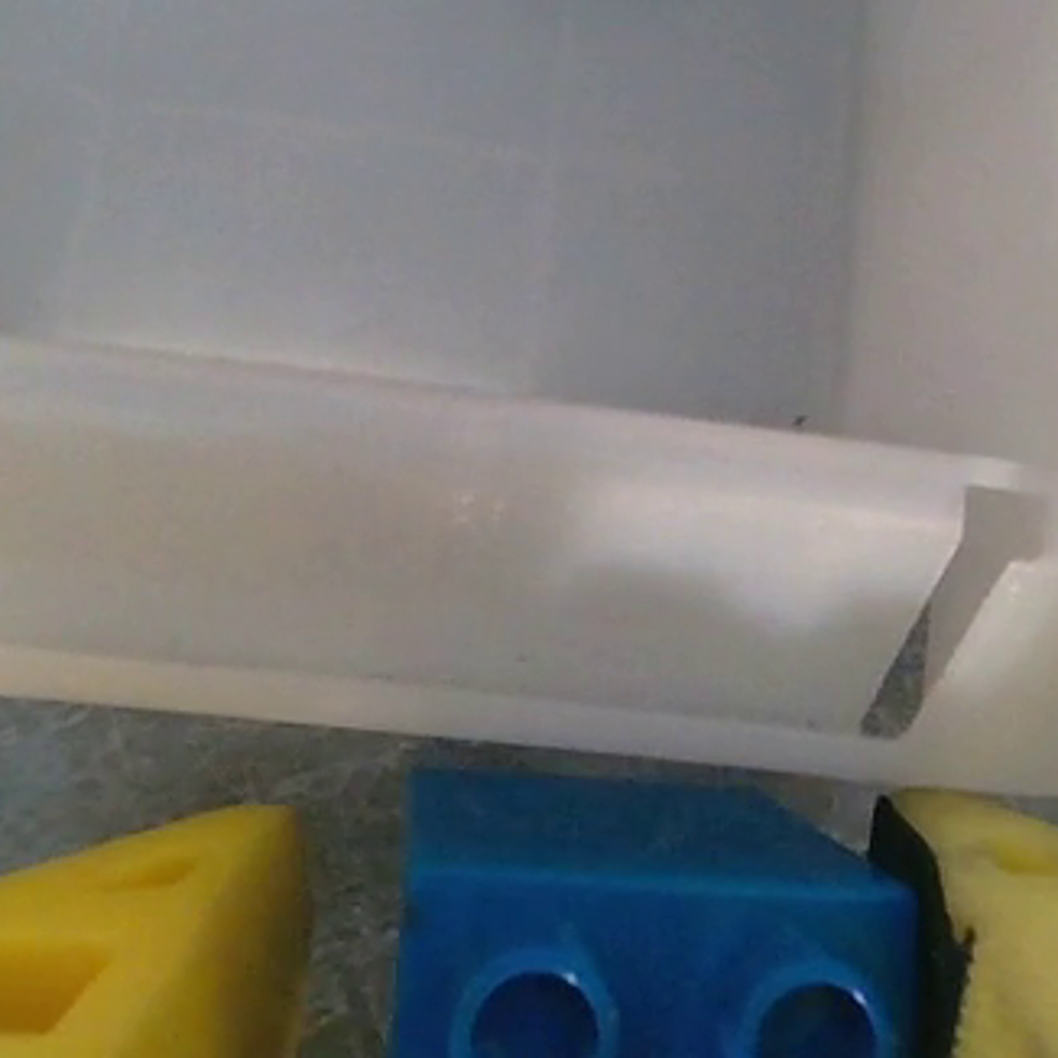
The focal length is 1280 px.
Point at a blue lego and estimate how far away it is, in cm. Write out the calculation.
Pixel: (657, 975)
Endpoints: (399, 968), (911, 984)
Apparent size = √((911 - 399)² + (984 - 968)²) = 512 px
Real size ≈ 3.1 cm
Depth = focal length · real size / apparent size = 1280 · 3.1 / 512 = 7.8 cm
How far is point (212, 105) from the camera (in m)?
0.116
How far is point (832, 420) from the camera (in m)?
0.118
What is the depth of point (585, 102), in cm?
12.0
